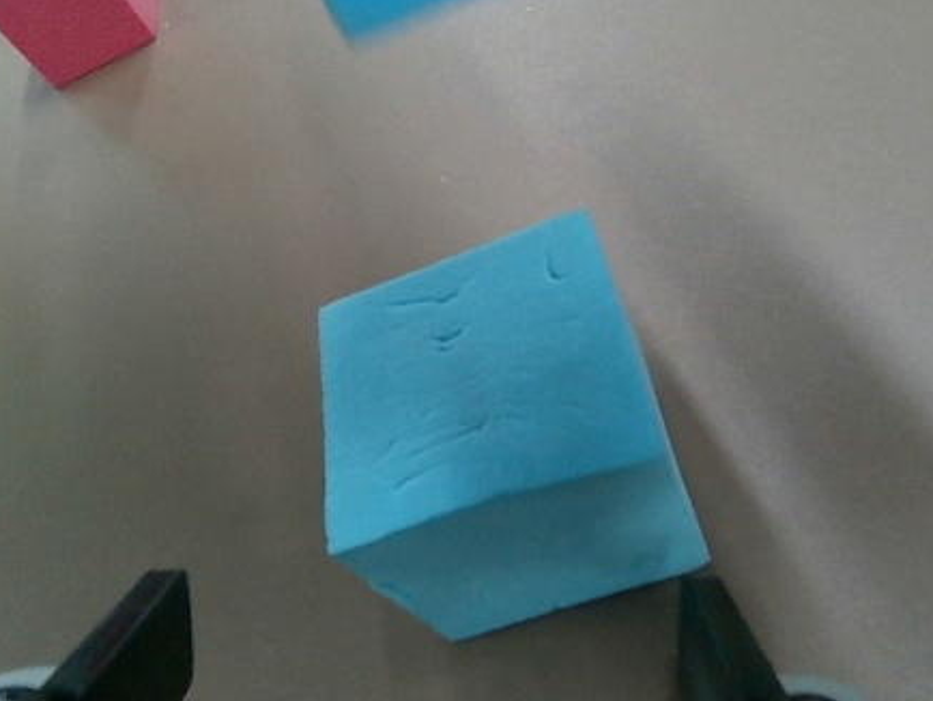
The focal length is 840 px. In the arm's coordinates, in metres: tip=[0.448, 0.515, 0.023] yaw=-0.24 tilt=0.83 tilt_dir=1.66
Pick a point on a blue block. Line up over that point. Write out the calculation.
Blue block: at (504, 487)
Going straight down, the gripper lands at: (443, 594)
Error right in the image: about 0.020 m
Error up in the image: about 0.010 m
Image right, in the arm's axes = (cos(yaw), sin(yaw)) = (cos(-0.24), sin(-0.24)) = (0.971, -0.238)
Image up, in the arm's axes = (-sin(yaw), cos(yaw)) = (0.238, 0.971)
Move = error right * image right + error up * image up = 0.020 * (0.971, -0.238) + 0.010 * (0.238, 0.971) = (0.022, 0.005) m
New position = tip + move = (0.448, 0.515) + (0.022, 0.005) = (0.470, 0.520) m
Length of the move = sqrt(0.022^2 + 0.005^2) = 0.023 m
Lined up already (within 0.02 m)? 0.023 >= 0.02, so no
